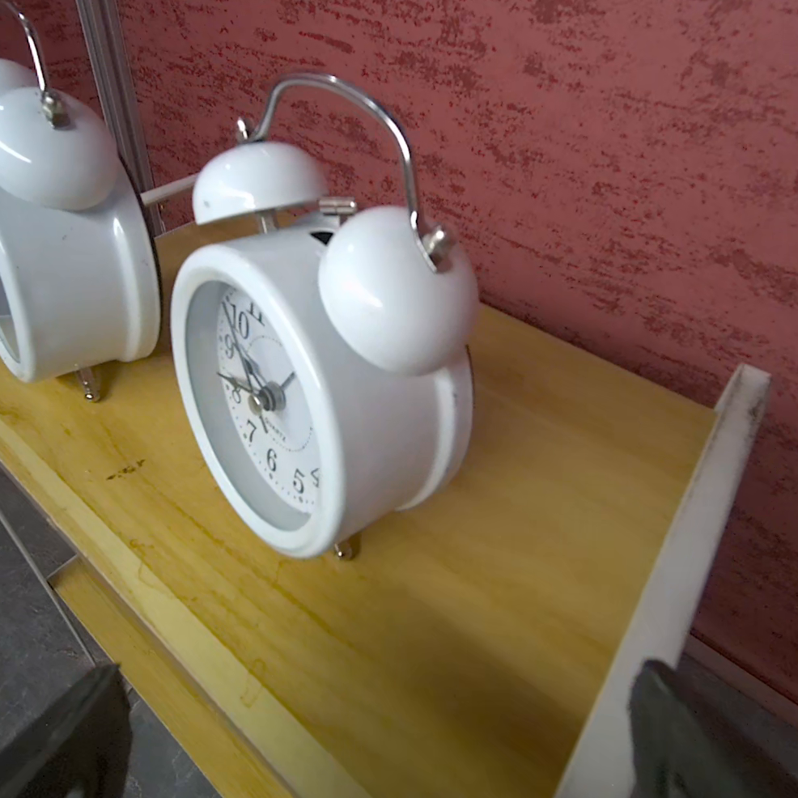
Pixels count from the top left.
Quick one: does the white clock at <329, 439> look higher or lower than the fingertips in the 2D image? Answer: Higher.
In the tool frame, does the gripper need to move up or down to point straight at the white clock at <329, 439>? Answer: Up.
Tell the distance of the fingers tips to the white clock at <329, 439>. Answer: 4.6cm.
